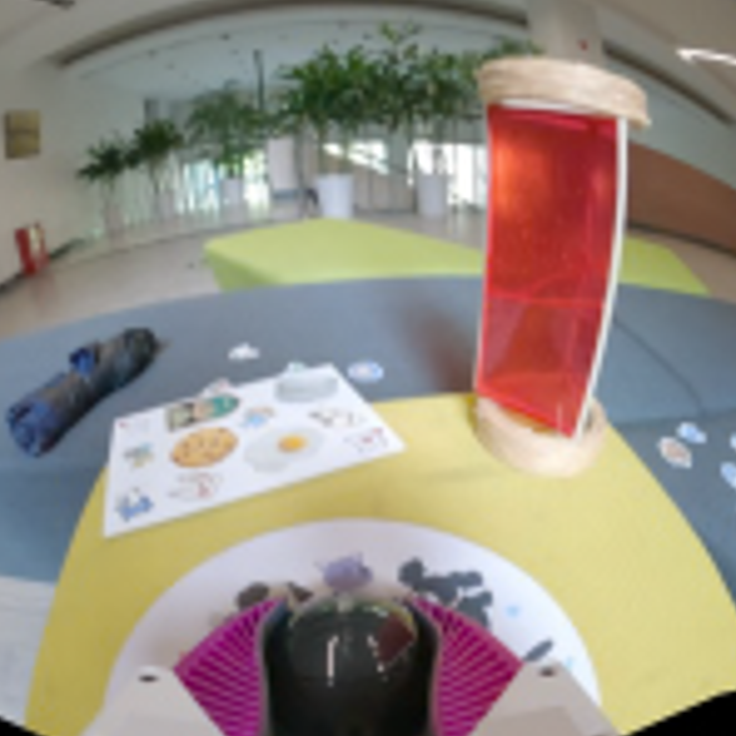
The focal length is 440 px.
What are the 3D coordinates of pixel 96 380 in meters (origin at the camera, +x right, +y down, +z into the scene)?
(-0.314, 0.005, 0.437)

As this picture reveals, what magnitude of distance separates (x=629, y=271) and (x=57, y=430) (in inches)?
46.78

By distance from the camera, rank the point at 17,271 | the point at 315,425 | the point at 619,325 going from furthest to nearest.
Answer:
the point at 17,271 → the point at 619,325 → the point at 315,425

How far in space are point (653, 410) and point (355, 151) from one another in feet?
14.118

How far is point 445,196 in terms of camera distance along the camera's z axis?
3748mm

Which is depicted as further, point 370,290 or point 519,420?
point 370,290

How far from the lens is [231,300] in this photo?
718 millimetres

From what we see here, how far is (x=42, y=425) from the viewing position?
361 mm

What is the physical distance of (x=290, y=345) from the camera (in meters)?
0.546

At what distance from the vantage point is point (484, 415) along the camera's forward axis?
0.963ft

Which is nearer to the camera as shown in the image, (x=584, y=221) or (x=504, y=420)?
(x=584, y=221)

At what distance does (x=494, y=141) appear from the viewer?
8.77 inches

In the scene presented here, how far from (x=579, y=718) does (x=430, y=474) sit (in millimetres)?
210

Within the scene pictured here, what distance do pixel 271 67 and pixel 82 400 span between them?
6.310 metres

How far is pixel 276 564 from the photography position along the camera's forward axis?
8.10 inches

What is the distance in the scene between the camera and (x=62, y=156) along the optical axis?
13.609 ft

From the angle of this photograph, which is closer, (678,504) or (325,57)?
(678,504)

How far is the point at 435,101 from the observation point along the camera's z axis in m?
3.203

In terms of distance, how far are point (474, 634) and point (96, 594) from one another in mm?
204

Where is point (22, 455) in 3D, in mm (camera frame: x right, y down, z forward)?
(-396, 86, 375)

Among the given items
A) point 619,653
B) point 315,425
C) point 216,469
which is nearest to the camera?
point 619,653

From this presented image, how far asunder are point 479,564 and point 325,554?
8.2 centimetres

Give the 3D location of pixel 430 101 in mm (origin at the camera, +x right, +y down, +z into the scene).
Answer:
(571, -2314, 3202)
